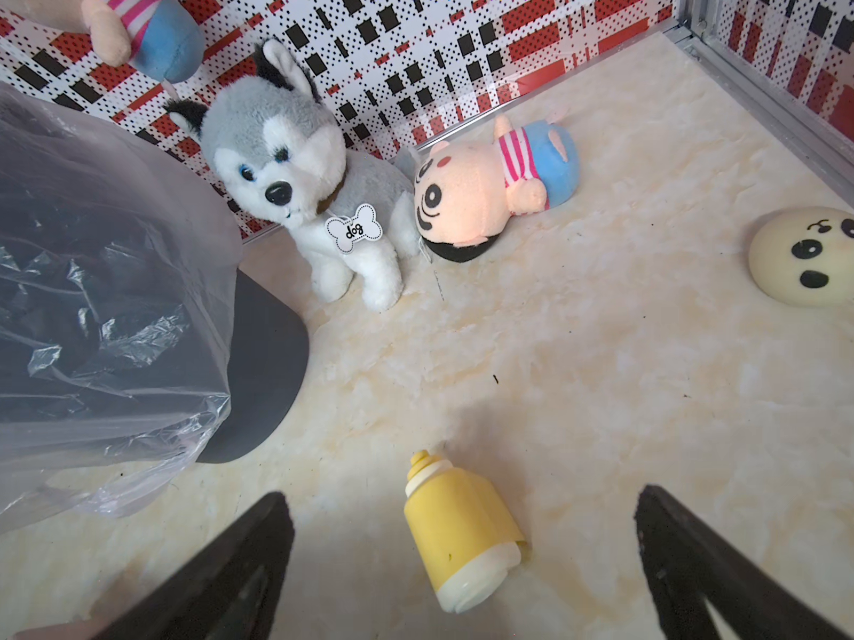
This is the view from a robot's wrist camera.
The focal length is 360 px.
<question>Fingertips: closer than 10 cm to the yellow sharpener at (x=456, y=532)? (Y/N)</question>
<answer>N.</answer>
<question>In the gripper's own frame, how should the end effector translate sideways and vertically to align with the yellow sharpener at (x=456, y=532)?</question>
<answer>0.3 cm to the left and 11.2 cm down.</answer>
